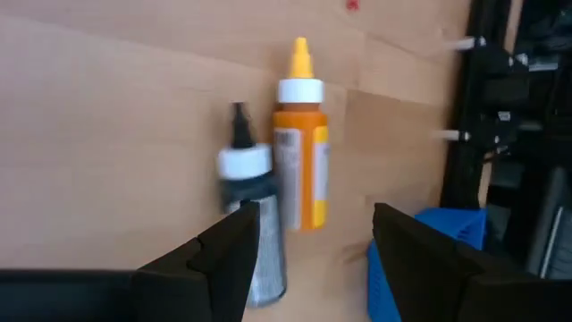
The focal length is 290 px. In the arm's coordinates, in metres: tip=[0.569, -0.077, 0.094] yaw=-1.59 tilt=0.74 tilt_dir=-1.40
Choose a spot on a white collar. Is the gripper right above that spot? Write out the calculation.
White collar: pixel (245, 163)
Where the gripper would land: (221, 178)
Error right in the image ≈ 0.010 m
Error up in the image ≈ 0.008 m
Image right, in the arm's axes = (cos(yaw), sin(yaw)) = (cos(-1.59), sin(-1.59)) = (-0.019, -1.000)
Image up, in the arm's axes = (-sin(yaw), cos(yaw)) = (1.000, -0.019)
Move = error right × image right + error up × image up = 0.010 × (-0.019, -1.000) + 0.008 × (1.000, -0.019) = (0.008, -0.010) m
Goal = tip + move = (0.569, -0.077) + (0.008, -0.010) = (0.577, -0.087) m
Length of the move = √(0.008² + (-0.010)²) = 0.013 m
Lined up (within 0.02 m)? 0.013 < 0.02, so yes
